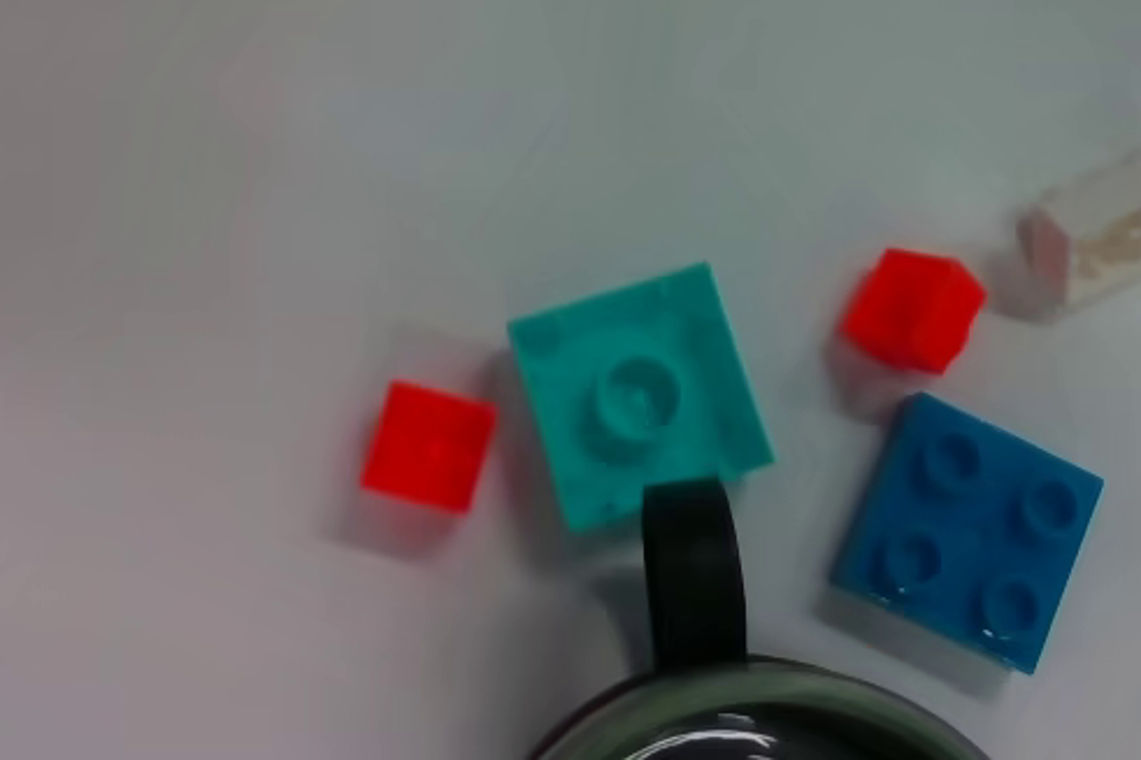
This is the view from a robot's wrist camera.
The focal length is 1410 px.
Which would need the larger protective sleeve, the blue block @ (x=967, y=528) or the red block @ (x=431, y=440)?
the blue block
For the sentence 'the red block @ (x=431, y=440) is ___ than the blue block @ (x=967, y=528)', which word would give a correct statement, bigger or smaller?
smaller
